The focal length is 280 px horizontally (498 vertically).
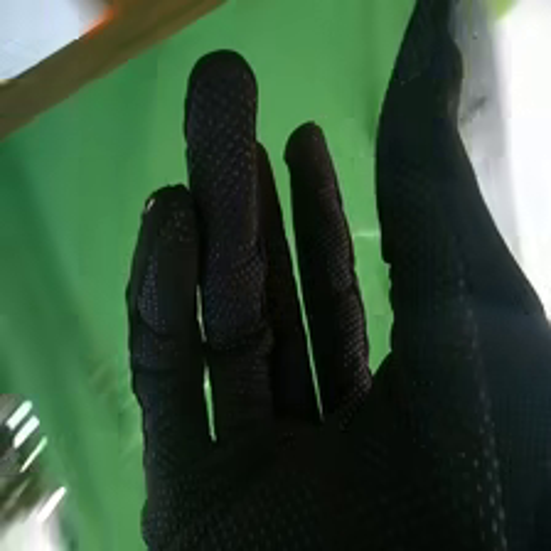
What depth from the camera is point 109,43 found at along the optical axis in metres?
0.308

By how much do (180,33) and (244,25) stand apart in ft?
0.282

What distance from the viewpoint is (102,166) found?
366mm

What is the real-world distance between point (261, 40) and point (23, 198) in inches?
12.98

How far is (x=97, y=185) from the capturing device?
0.369 metres

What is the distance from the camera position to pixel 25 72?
27.7 centimetres

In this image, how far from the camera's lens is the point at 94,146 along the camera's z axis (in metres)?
0.360

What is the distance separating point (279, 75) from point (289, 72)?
0.60 inches

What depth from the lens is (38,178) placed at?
34.8cm

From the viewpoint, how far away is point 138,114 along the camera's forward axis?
14.44 inches

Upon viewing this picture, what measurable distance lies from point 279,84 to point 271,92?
1.3 cm

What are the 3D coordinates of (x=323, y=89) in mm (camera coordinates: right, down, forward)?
(70, -160, 429)

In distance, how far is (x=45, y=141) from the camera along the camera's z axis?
0.343m

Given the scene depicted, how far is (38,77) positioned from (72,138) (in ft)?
0.213

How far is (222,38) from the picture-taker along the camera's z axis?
37.9cm

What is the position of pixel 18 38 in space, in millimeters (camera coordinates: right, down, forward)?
(-231, -118, 246)

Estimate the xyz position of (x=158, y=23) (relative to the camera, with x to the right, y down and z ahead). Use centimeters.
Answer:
(-14.2, -16.7, 32.7)
